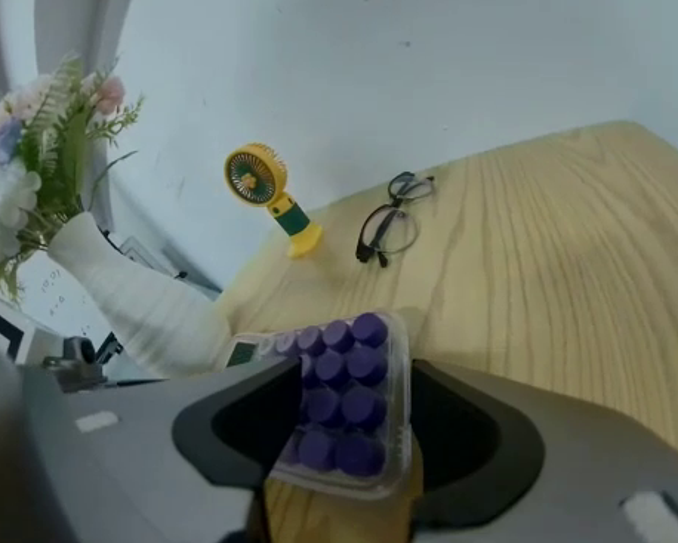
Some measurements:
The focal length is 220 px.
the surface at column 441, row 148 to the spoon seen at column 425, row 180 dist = not in the image
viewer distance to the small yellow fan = 25 centimetres
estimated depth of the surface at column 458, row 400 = 6 centimetres
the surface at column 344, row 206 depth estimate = 31 centimetres
